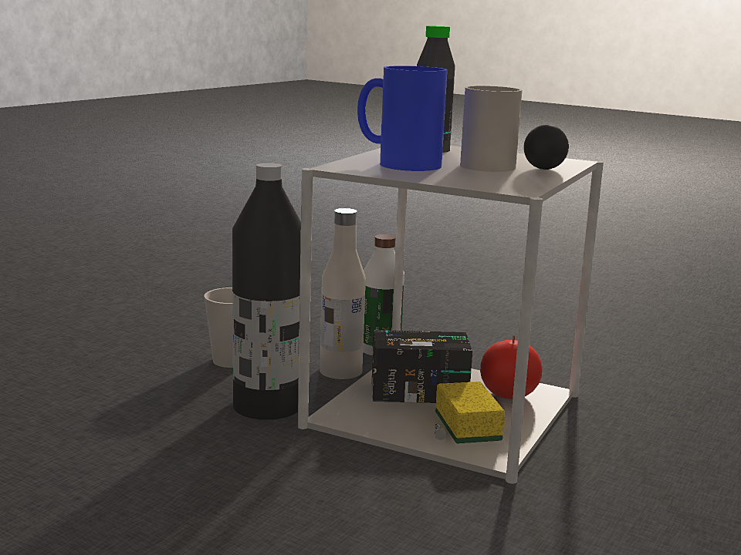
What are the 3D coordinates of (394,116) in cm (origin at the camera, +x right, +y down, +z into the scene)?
(2.7, -18.2, 106.4)

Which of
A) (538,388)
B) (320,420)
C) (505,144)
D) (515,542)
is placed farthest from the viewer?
(538,388)

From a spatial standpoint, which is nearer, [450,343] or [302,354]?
[302,354]

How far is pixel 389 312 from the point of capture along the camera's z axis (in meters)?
1.369

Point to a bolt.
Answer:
(439, 432)

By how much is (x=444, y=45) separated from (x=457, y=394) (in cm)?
43.3

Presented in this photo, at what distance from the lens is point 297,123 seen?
3.770m

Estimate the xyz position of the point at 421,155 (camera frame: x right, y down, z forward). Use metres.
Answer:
(0.057, -0.139, 1.071)

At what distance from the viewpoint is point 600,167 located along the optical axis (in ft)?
3.871

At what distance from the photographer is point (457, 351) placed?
3.923 feet

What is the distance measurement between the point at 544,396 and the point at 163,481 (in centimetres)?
51.4

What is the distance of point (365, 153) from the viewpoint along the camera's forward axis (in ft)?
3.864

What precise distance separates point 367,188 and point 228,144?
818mm

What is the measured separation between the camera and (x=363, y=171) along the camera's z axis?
3.479 feet

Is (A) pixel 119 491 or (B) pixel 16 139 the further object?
(B) pixel 16 139

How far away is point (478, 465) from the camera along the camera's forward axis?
1.060 m

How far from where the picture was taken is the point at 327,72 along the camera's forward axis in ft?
18.264

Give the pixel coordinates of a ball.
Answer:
(546, 146)

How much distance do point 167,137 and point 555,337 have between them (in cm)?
215.1
